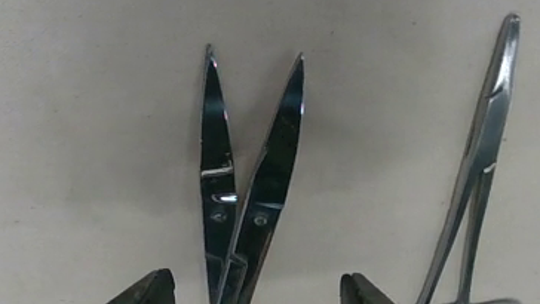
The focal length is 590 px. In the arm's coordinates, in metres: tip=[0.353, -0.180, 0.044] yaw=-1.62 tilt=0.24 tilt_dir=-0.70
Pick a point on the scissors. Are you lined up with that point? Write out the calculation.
Scissors: at (238, 238)
Going straight down, the gripper lands at: (250, 221)
Offset right in the image ≈ -0.004 m
Offset up in the image ≈ -0.007 m
Image right, in the arm's axes = (cos(yaw), sin(yaw)) = (cos(-1.62), sin(-1.62)) = (-0.049, -0.999)
Image up, in the arm's axes = (-sin(yaw), cos(yaw)) = (0.999, -0.049)
Move = offset right × image right + offset up × image up = -0.004 × (-0.049, -0.999) + (-0.007) × (0.999, -0.049) = (-0.007, 0.004) m
New position = tip + move = (0.353, -0.180) + (-0.007, 0.004) = (0.346, -0.176) m
Length of the move = √((-0.007)² + 0.004²) = 0.008 m
Lined up (within 0.02 m)? 0.008 < 0.02, so yes
